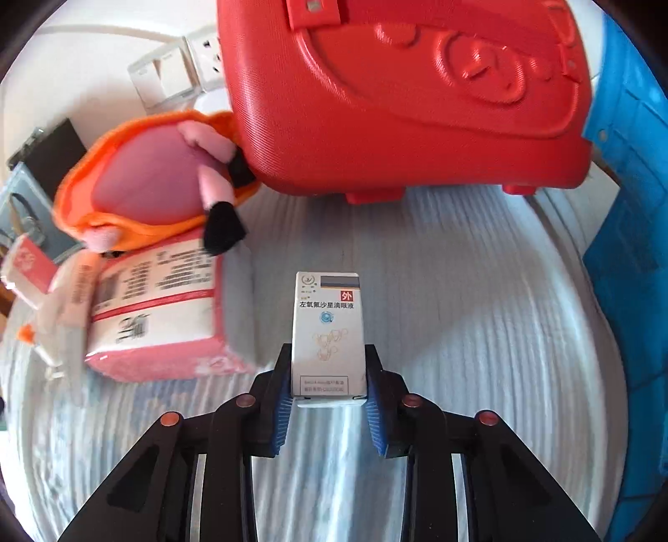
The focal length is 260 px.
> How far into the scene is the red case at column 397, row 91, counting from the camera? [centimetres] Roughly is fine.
11 cm
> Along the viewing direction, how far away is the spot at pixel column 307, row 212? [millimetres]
227 mm
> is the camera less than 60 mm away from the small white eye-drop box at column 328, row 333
nope
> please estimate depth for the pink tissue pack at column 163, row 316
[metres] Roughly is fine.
0.12 m
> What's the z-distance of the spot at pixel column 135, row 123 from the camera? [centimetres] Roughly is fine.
10 cm
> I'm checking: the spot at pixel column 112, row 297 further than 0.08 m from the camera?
yep
